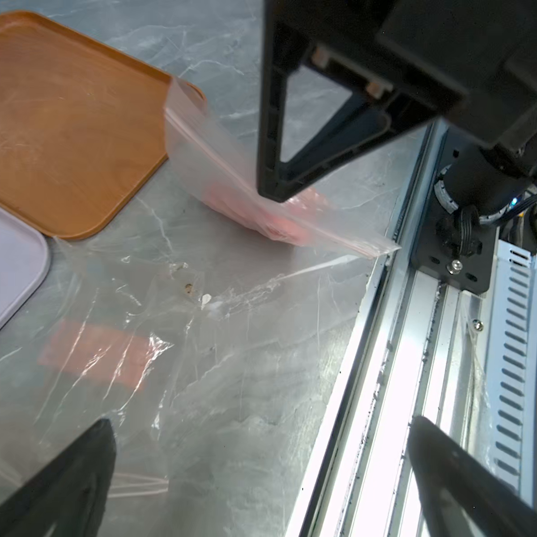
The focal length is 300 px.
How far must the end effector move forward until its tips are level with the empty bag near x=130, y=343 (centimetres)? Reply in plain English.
In the gripper's forward direction, the gap from the tips to the empty bag near x=130, y=343 measures 12.1 centimetres.
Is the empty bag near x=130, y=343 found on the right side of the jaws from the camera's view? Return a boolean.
False
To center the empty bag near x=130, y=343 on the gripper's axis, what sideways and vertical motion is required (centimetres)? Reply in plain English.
The alignment correction needed for the empty bag near x=130, y=343 in gripper coordinates is 10.3 centimetres left and 7.0 centimetres down.
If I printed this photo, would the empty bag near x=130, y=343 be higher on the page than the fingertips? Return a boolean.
True.
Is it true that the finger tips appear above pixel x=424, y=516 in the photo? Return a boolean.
True.
